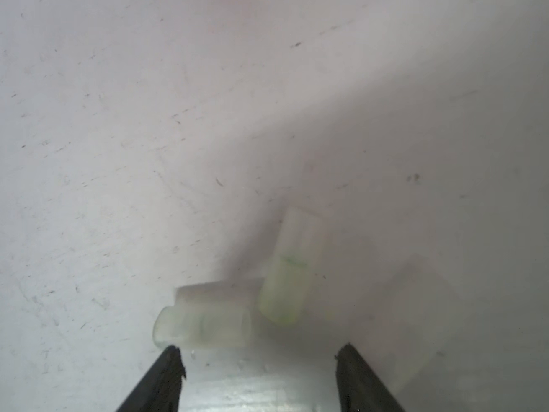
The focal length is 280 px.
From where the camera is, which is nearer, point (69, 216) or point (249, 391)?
point (249, 391)

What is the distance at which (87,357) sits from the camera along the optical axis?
128mm

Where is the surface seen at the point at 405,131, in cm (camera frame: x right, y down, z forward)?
(4.5, -2.4, 9.9)

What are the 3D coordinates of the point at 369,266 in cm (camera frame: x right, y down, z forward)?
(3.3, 2.0, 10.1)

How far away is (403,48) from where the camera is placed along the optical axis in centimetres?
9.9

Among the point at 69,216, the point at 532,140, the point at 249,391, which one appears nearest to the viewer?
the point at 532,140

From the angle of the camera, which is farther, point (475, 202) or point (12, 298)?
point (12, 298)

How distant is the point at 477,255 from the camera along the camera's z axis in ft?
0.309

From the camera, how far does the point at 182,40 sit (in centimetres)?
11.9

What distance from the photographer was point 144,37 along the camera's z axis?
0.123m

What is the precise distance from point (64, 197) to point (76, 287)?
0.135 ft

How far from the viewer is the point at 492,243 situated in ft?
0.306

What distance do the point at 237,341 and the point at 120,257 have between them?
63 mm

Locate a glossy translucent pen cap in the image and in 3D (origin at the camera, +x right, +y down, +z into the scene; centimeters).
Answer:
(216, 326), at (-2.4, 4.5, 11.4)

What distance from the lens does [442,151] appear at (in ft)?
0.317

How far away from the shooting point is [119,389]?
12.4 centimetres

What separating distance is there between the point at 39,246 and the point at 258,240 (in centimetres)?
11.4

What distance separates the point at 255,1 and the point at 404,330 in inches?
5.06
